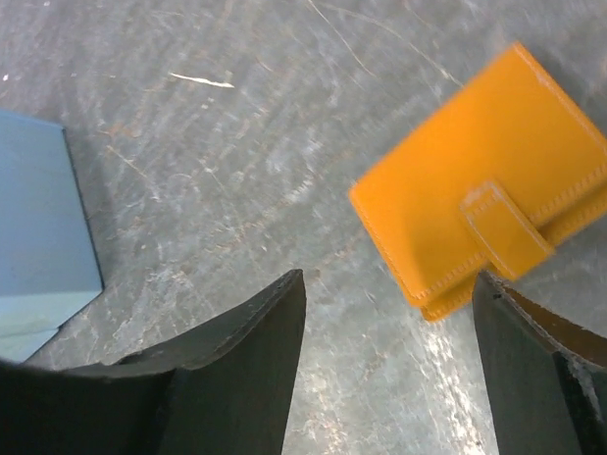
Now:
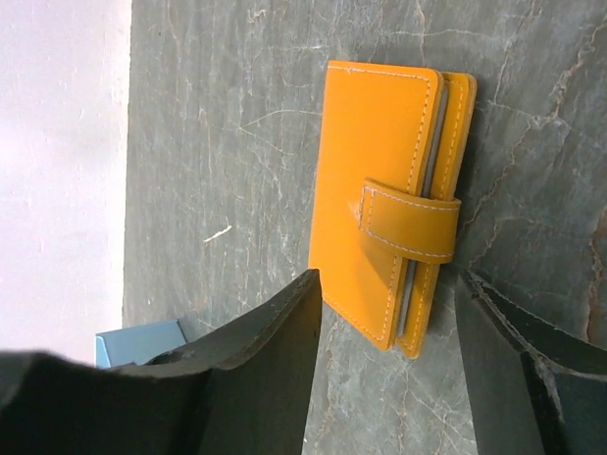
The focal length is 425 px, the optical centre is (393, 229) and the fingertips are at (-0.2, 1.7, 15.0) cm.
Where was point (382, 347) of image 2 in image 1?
[416, 306]
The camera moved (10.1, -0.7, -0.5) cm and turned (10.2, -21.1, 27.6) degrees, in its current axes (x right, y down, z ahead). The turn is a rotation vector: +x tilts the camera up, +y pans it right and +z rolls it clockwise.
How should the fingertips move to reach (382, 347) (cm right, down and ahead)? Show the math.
Same point in image 1: (416, 306)
Lens distortion: small
Without the rotation = (416, 306) rotated by (-10.2, 21.1, -27.6) degrees = (644, 334)
Parallax in x = 644 - 382 = 262 px
Pixels from centre = 644 - 393 = 251 px
Depth = (focal length * move right - pixels from centre * move ahead) / parallax = (425 * 10.1 - 251 * (-0.5)) / 262 = (4292.5 - (-125.5)) / 262 = 4418 / 262 = 16.9 cm
Right of the camera = (x - centre x) * depth / focal length = (382 - 393) * 16.9 / 425 = -0.4 cm
Down from the camera = (y - centre y) * depth / focal length = (347 - 229) * 16.9 / 425 = 4.7 cm
From the fingertips = (right, down, depth) - fingertips = (-0.4, 4.7, 16.9) - (-0.2, 1.7, 15.0) = (-0.2, 3.0, 1.9) cm
Between the fingers? no
